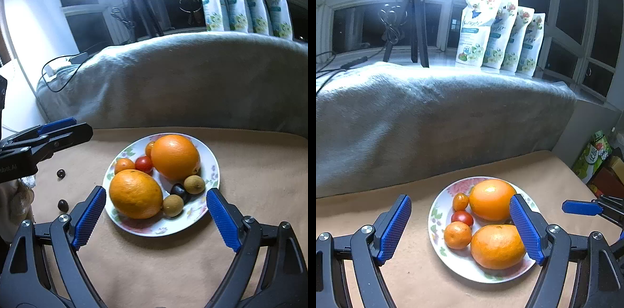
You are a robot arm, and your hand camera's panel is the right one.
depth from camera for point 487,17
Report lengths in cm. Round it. about 29 cm
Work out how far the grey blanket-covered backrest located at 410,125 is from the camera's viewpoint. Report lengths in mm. about 196 mm
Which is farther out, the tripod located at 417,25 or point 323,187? the tripod located at 417,25
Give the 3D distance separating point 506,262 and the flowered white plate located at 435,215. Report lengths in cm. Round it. about 12 cm
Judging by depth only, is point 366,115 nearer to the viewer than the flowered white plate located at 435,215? yep
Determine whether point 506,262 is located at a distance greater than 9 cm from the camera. yep
